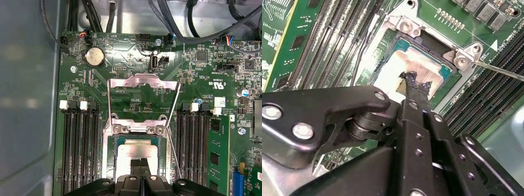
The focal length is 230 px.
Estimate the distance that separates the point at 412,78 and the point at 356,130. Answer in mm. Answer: 70
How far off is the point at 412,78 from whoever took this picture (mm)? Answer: 164
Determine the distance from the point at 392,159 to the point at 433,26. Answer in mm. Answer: 106
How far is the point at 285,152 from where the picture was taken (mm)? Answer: 64
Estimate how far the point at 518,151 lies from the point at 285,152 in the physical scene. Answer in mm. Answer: 162
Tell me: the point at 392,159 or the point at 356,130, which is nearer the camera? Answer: point at 392,159
